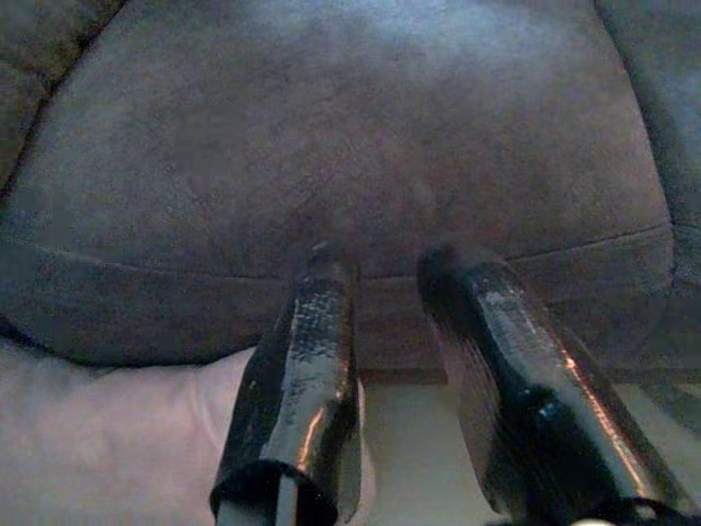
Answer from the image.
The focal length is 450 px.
Between the spot at pixel <519, 250> and the spot at pixel <521, 16>, which is at greater depth?

spot at pixel <521, 16>

The spot at pixel <508, 189> nearer to the lens than the spot at pixel <42, 336>? True or false?

true

What's the range from the camera to the spot at pixel <80, 163>? Report lengths in centimetres. Digits only.

30.9

how far away is the spot at pixel <497, 189> from the camera in this shot
Report lengths in centimetres. Digits only.

31.8

What's the length of the vector from the spot at pixel <497, 189> to the spot at pixel <521, 16>? Report lengths in centimetres. Digits only.

19.9

Looking at this photo, what's the depth of the spot at pixel <209, 241>? Report lengths in centimetres. Digits only.

30.9

